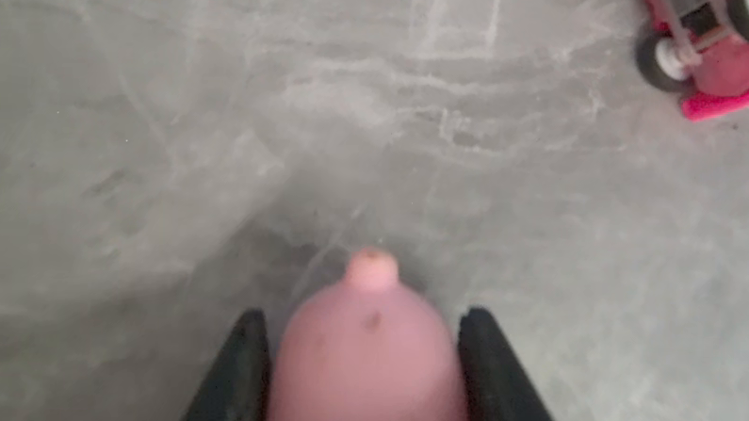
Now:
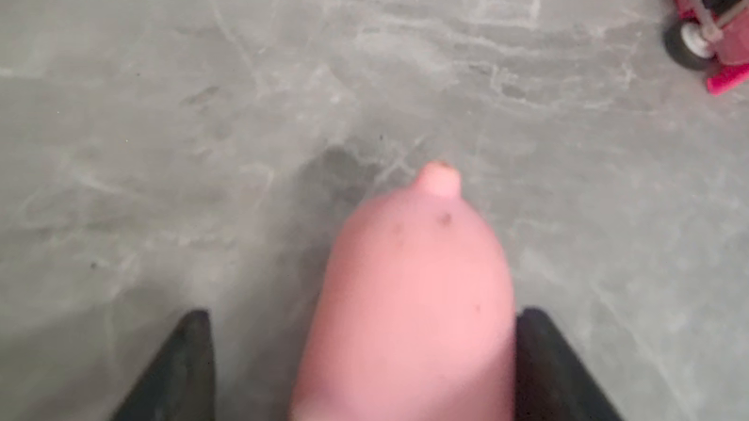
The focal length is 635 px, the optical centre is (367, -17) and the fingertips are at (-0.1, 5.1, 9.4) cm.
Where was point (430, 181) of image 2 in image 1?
[359, 275]
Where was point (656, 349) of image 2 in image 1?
out of view
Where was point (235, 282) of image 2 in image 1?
[154, 402]
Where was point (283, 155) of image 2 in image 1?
[203, 247]
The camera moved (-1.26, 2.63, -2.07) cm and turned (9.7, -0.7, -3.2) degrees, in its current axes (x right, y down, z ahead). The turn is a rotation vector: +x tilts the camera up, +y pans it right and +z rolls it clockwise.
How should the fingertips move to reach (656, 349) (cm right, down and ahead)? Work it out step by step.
Same point in image 1: out of view, so can't triangulate
Depth by eye: about 11.1 cm
Right of the camera: about 5.1 cm
Down from the camera: about 6.0 cm
From the fingertips = (right, down, depth) - fingertips = (5.1, 6.0, 11.1) - (-0.1, 5.1, 9.4) = (5.2, 0.9, 1.7) cm
Would closing now pinch that exact spot? no
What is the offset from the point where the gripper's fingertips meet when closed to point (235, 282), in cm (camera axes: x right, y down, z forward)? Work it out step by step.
Same point in image 1: (154, 402)
Lens distortion: small
With the camera's turn undone = (154, 402) rotated by (-9.7, 0.7, 3.2) degrees = (104, 560)
Shift in y = 560 - 282 = 278 px
Pixels from centre = 560 - (-17) = 577 px
Depth = (focal length * move down - pixels from centre * move ahead) / shift = (635 * 2.63 - 577 * (-2.07)) / 278 = (1670.05 - (-1194.39)) / 278 = 2864.44 / 278 = 10.3 cm
Right of the camera: about -2.1 cm
Down from the camera: about 4.5 cm
From the fingertips = (right, down, depth) - fingertips = (-2.1, 4.5, 10.3) - (-0.1, 5.1, 9.4) = (-2.0, -0.6, 0.9) cm
Would closing now pinch that exact spot? maybe
